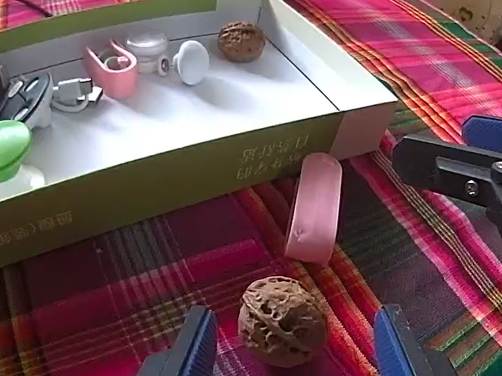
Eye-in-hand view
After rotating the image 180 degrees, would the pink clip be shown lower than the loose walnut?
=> yes
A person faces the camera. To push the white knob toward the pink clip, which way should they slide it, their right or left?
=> right
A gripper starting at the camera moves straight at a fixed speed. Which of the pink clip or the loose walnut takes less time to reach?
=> the loose walnut
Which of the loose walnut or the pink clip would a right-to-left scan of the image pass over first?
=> the loose walnut
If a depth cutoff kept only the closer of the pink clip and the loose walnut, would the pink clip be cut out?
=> yes
